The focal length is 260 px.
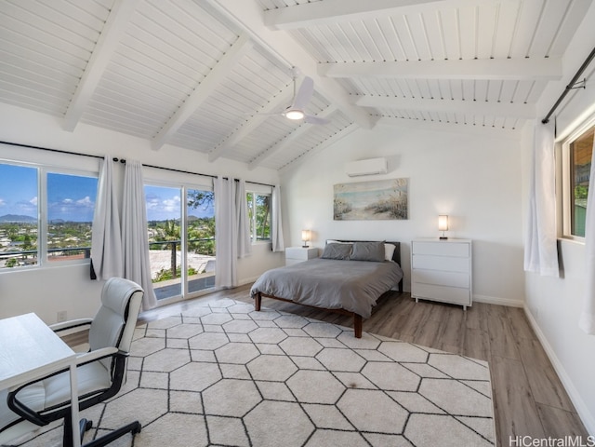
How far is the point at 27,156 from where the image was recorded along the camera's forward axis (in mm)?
2961

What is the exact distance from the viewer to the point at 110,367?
153 cm

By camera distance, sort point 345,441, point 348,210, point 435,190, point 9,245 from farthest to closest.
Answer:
point 348,210
point 435,190
point 9,245
point 345,441

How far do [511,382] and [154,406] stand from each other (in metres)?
2.80

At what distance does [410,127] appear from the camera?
473cm

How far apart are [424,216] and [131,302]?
4.51 meters

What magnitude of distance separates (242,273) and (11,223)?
11.4 feet

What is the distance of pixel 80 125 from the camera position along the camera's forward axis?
11.0 feet

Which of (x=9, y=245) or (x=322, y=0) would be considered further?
(x=9, y=245)

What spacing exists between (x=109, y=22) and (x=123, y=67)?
554 millimetres

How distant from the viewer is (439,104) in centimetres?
347

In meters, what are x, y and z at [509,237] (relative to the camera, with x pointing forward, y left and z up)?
(4.00, -3.22, -0.22)

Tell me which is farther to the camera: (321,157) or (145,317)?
(321,157)

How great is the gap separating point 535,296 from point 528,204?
4.24ft

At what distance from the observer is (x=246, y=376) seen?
2279 millimetres

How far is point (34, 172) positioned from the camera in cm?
310

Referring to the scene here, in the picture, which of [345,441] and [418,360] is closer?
[345,441]

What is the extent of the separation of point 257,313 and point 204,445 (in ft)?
7.27

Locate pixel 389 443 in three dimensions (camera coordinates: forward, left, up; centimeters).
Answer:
(159, -55, -132)

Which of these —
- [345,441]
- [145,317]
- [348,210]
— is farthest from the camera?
[348,210]

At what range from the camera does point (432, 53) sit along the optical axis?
2553mm

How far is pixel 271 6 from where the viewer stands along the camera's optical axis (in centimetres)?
246

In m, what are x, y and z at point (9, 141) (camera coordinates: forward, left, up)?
(2.85, 3.11, 0.89)
